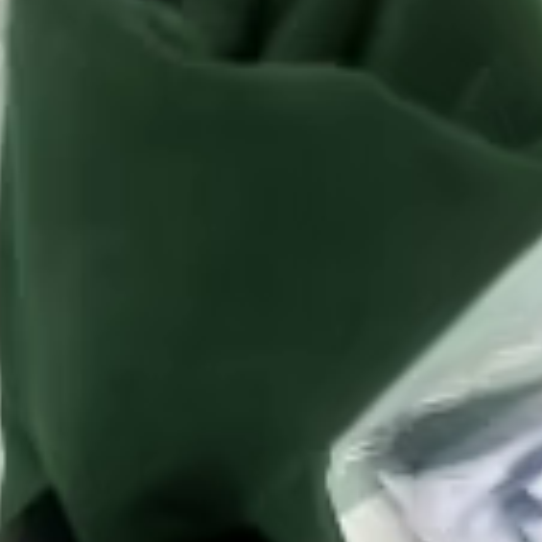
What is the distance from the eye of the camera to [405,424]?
0.496m

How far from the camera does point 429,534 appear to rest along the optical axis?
499mm

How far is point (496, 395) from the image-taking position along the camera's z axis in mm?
493

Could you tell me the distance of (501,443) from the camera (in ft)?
1.610

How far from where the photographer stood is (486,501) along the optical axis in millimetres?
491

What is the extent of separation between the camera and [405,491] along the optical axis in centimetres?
49.8

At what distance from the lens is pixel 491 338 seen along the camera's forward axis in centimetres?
49.1

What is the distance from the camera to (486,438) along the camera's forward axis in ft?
1.613

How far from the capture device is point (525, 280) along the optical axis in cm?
48.6
